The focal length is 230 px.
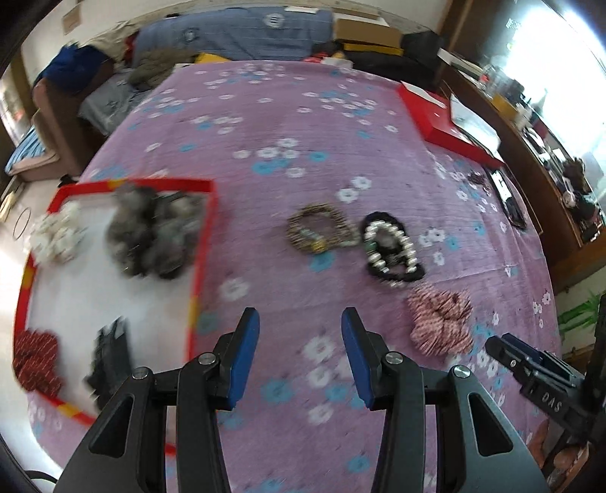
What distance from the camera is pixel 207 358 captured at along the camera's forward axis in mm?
79

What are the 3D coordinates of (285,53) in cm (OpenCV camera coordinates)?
(-9.8, -122.8, 104.0)

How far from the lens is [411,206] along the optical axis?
28.4 centimetres

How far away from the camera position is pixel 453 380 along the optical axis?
58 millimetres

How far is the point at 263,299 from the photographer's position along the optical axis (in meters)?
0.208

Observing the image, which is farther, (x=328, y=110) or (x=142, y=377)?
(x=328, y=110)

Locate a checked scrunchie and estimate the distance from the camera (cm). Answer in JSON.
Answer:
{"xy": [441, 322], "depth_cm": 18.7}

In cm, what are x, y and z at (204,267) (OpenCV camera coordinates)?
(-9.4, 1.4, 21.3)

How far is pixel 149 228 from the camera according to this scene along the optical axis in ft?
0.571

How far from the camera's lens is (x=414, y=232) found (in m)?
0.267

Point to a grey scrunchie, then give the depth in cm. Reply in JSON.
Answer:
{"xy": [152, 231], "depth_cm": 17.3}

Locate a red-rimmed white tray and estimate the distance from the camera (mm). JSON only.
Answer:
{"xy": [203, 243], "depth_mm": 199}

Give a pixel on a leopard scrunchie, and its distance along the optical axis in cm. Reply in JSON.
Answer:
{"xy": [314, 228], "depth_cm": 25.0}

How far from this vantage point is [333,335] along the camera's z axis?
202 millimetres

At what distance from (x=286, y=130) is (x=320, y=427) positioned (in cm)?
37.7

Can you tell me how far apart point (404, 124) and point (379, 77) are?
218 mm

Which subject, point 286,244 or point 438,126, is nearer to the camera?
point 286,244

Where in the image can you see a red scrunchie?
[36, 360]

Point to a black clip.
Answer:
(110, 357)

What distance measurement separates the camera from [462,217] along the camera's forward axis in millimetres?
295

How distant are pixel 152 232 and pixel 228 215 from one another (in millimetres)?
88

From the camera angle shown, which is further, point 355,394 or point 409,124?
point 409,124

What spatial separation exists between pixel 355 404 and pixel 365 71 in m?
1.297
